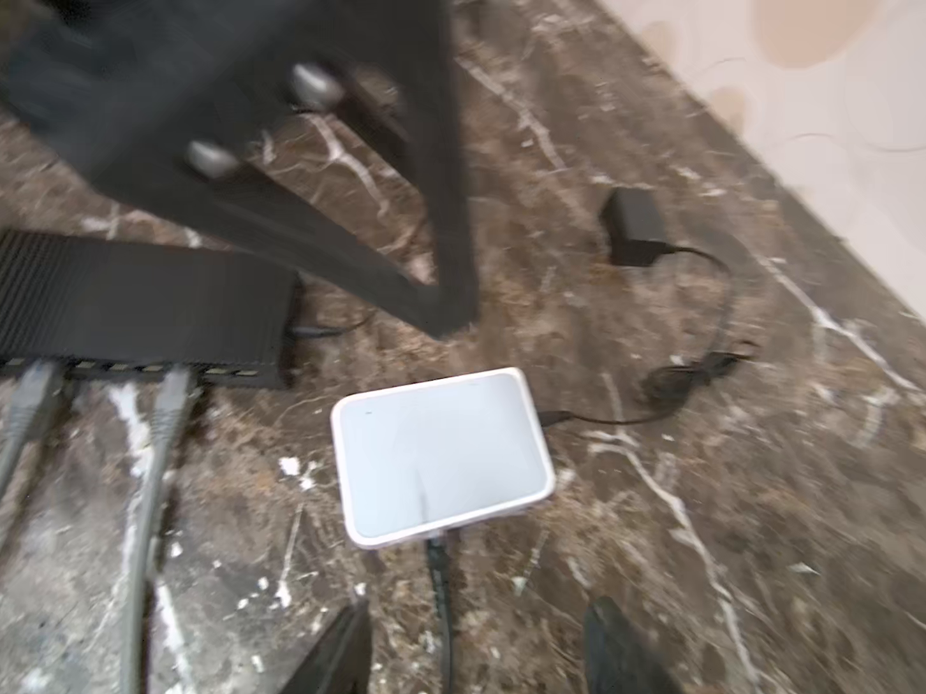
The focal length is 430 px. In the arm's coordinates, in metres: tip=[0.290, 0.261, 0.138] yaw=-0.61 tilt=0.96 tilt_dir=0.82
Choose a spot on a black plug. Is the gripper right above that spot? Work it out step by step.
Black plug: pixel (436, 555)
Where the gripper would land: (422, 620)
Error right in the image ≈ 0.006 m
Error up in the image ≈ 0.027 m
Image right, in the arm's axes = (cos(yaw), sin(yaw)) = (cos(-0.61), sin(-0.61)) = (0.820, -0.573)
Image up, in the arm's axes = (-sin(yaw), cos(yaw)) = (0.573, 0.820)
Move = error right × image right + error up × image up = 0.006 × (0.820, -0.573) + 0.027 × (0.573, 0.820) = (0.020, 0.019) m
Goal = tip + move = (0.290, 0.261) + (0.020, 0.019) = (0.310, 0.280) m
Length of the move = √(0.020² + 0.019²) = 0.028 m
Lined up (within 0.02 m)? 0.028 ≥ 0.02, so no
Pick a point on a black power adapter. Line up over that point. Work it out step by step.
Black power adapter: pixel (632, 225)
Where the gripper would land: (422, 620)
Error right in the image ≈ 0.133 m
Error up in the image ≈ 0.232 m
Image right, in the arm's axes = (cos(yaw), sin(yaw)) = (cos(-0.61), sin(-0.61)) = (0.820, -0.573)
Image up, in the arm's axes = (-sin(yaw), cos(yaw)) = (0.573, 0.820)
Move = error right × image right + error up × image up = 0.133 × (0.820, -0.573) + 0.232 × (0.573, 0.820) = (0.242, 0.114) m
Goal = tip + move = (0.290, 0.261) + (0.242, 0.114) = (0.532, 0.375) m
Length of the move = √(0.242² + 0.114²) = 0.268 m
Lined up before moving (within 0.02 m)? 0.268 ≥ 0.02, so no
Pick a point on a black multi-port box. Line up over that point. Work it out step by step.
Black multi-port box: pixel (125, 311)
Where the gripper would land: (422, 620)
Error right in the image ≈ -0.154 m
Error up in the image ≈ 0.126 m
Image right, in the arm's axes = (cos(yaw), sin(yaw)) = (cos(-0.61), sin(-0.61)) = (0.820, -0.573)
Image up, in the arm's axes = (-sin(yaw), cos(yaw)) = (0.573, 0.820)
Move = error right × image right + error up × image up = -0.154 × (0.820, -0.573) + 0.126 × (0.573, 0.820) = (-0.054, 0.192) m
Goal = tip + move = (0.290, 0.261) + (-0.054, 0.192) = (0.236, 0.453) m
Length of the move = √((-0.054)² + 0.192²) = 0.199 m
Lined up before moving (within 0.02 m)? 0.199 ≥ 0.02, so no
